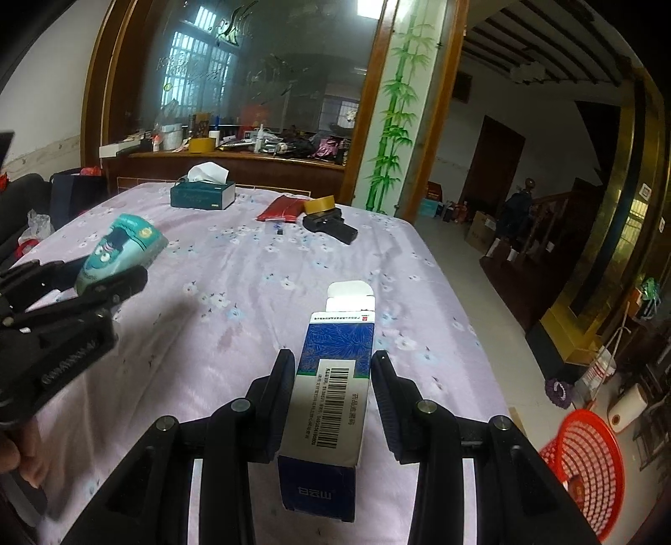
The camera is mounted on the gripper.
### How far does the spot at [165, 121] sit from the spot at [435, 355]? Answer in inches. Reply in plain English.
The direct distance between the spot at [435, 355] and the spot at [165, 121] works out to 54.1 in.

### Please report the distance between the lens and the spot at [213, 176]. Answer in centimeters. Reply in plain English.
The camera is separated from the spot at [213, 176] by 50.9 cm.

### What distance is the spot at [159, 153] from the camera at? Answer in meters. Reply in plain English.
In this image, the depth of the spot at [159, 153] is roughly 0.750 m.

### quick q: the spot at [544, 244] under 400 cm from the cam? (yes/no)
Yes.

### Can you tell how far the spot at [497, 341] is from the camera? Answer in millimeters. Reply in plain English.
The spot at [497, 341] sits 1567 mm from the camera.

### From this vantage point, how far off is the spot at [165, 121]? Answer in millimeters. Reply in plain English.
The spot at [165, 121] lies at roughly 832 mm from the camera.

